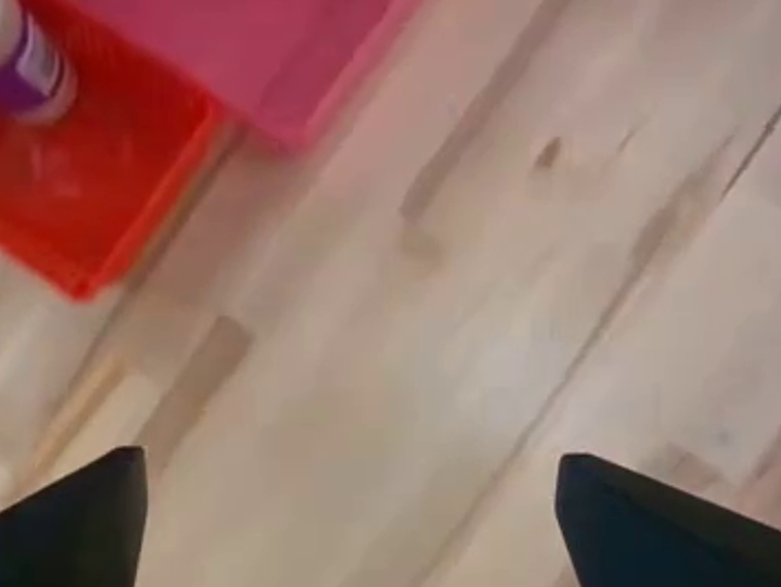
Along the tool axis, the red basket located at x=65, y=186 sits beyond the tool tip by 30 cm.
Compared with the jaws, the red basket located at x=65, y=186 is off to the left.
